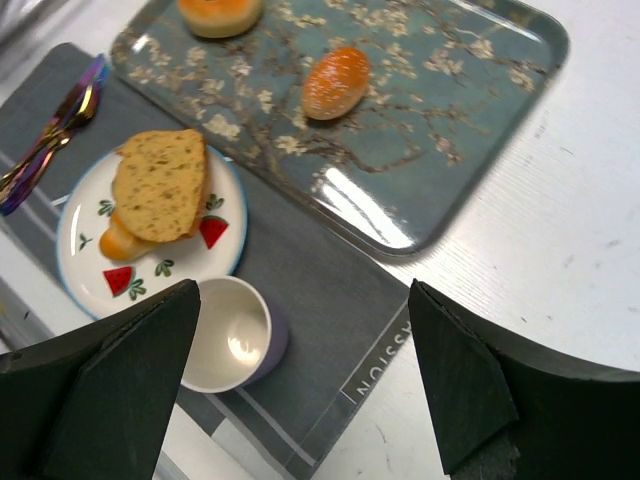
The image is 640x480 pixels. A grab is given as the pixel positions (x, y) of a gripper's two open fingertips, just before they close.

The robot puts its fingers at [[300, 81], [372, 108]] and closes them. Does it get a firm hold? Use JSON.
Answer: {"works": true}

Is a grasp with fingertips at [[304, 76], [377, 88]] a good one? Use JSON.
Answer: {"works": true}

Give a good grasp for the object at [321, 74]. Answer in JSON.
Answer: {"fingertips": [[302, 81], [373, 100]]}

